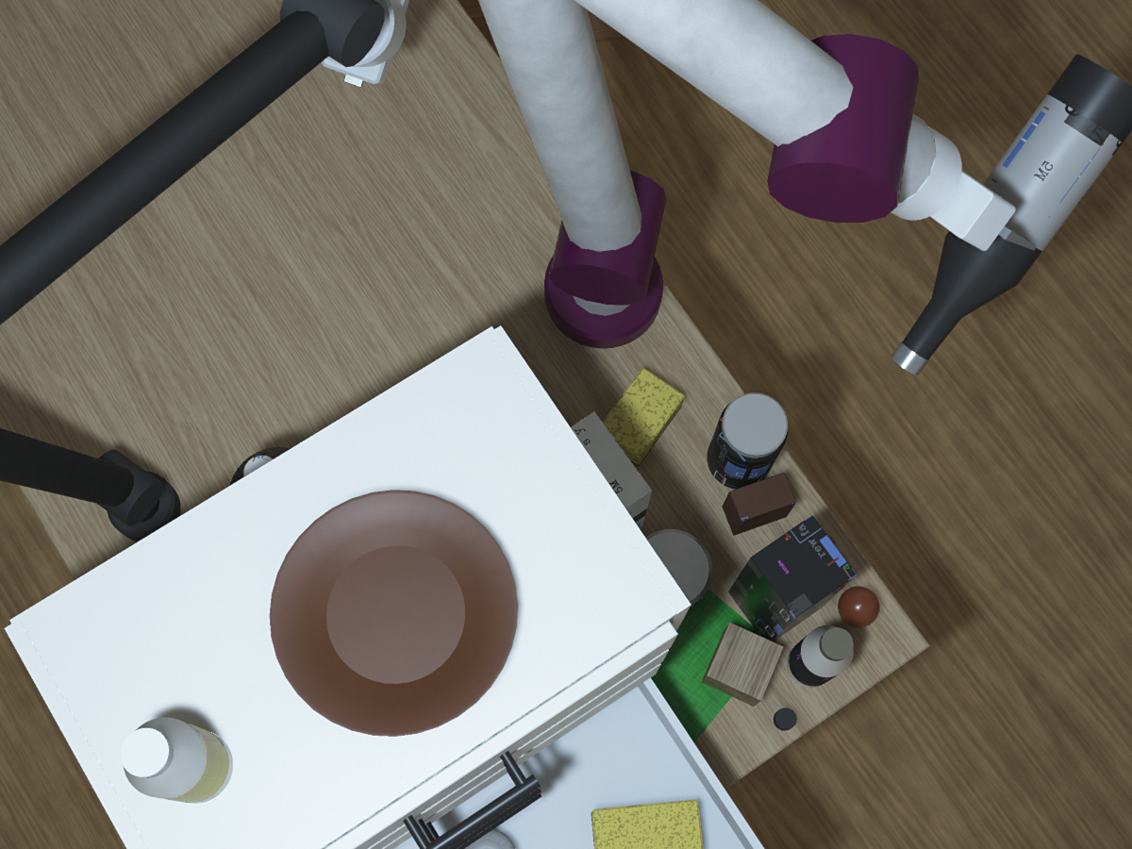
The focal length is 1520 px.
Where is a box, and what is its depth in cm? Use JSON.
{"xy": [790, 579], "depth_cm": 140.9}
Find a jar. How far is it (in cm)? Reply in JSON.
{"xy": [747, 440], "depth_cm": 149.7}
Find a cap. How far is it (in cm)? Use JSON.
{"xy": [785, 719], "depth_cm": 154.5}
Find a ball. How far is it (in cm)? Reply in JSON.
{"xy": [858, 607], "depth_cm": 155.2}
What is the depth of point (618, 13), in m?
1.041
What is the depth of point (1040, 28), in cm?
281.7
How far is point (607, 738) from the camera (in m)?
1.450
